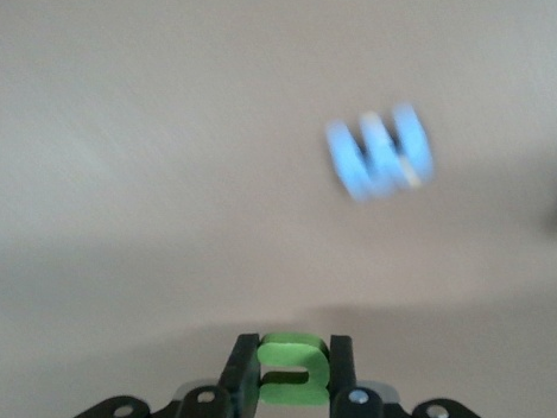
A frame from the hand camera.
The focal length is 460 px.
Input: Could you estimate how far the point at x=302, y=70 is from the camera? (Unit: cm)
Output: 18.9 centimeters
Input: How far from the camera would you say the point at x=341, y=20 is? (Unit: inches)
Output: 7.3 inches
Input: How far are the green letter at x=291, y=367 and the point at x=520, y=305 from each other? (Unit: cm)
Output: 10.1 centimeters
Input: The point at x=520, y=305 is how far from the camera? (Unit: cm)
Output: 18.7 centimeters
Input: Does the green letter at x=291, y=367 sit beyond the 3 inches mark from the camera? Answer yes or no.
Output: yes
